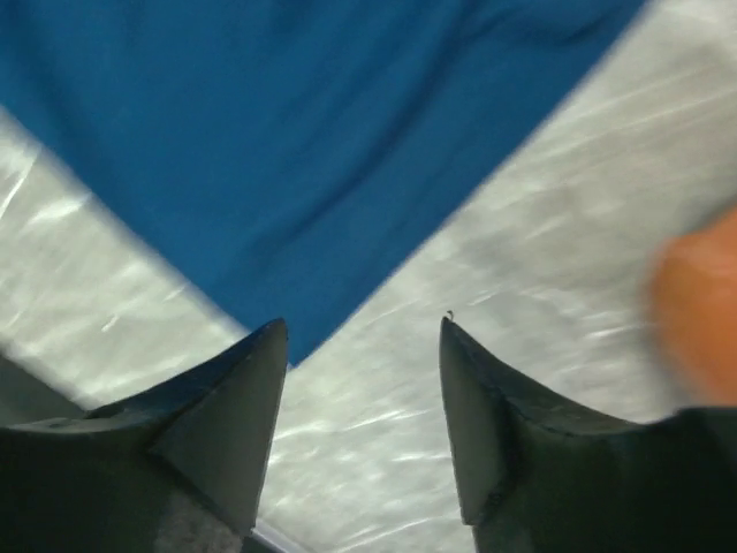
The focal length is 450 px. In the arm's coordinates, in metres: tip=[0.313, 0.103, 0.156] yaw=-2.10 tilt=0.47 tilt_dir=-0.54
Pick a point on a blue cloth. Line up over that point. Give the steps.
Blue cloth: pixel (285, 144)
Spot straight below the gripper: (370, 211)
Gap right in the image ≈ -0.050 m
Gap up in the image ≈ 0.042 m
Image right, in the arm's axes = (cos(yaw), sin(yaw)) = (cos(-2.10), sin(-2.10)) = (-0.505, -0.863)
Image up, in the arm's axes = (-sin(yaw), cos(yaw)) = (0.863, -0.505)
Move = gap right × image right + gap up × image up = -0.050 × (-0.505, -0.863) + 0.042 × (0.863, -0.505) = (0.061, 0.022) m
New position = tip + move = (0.313, 0.103) + (0.061, 0.022) = (0.374, 0.125) m
Length of the move = √(0.061² + 0.022²) = 0.065 m
Lined up before the move (within 0.02 m)? 0.065 ≥ 0.02, so no
